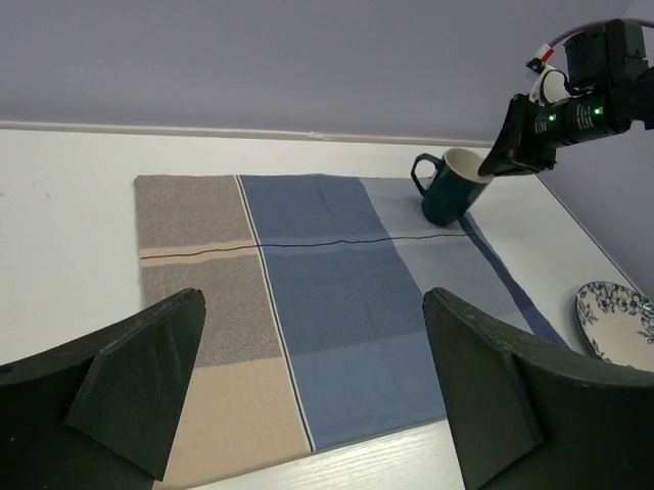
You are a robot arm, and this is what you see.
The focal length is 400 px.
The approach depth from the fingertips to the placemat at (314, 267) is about 0.241m.
